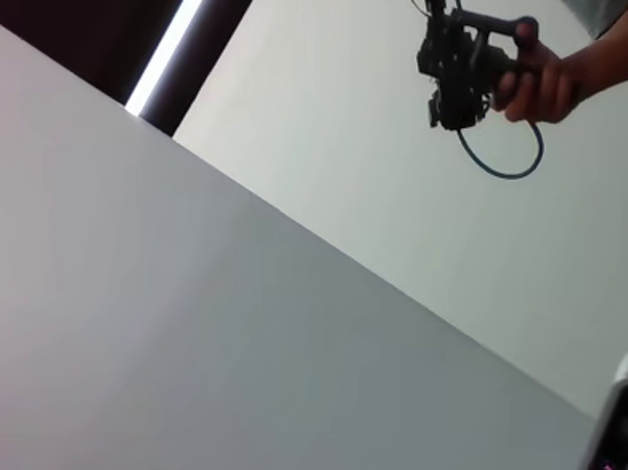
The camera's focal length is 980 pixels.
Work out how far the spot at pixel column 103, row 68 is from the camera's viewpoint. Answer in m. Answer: About 3.855 m
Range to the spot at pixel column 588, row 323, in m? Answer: About 2.062 m
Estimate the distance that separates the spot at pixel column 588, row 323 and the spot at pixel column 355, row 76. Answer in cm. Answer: About 84.1 cm
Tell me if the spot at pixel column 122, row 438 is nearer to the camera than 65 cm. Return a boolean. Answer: False
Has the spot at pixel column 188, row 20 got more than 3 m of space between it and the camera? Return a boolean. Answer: True
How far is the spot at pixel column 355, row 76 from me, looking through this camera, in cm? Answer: About 243.1 cm
